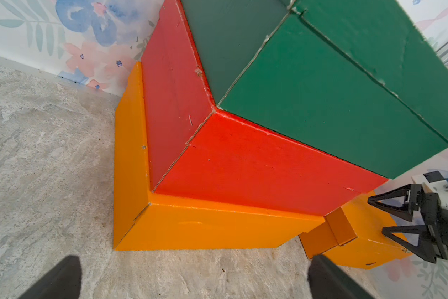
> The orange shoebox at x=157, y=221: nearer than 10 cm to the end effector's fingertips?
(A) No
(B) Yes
(A)
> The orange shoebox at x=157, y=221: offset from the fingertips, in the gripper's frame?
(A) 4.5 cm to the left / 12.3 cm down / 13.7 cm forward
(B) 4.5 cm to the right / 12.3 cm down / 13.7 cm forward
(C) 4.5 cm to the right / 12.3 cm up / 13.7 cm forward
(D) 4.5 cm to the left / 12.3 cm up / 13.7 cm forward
(A)
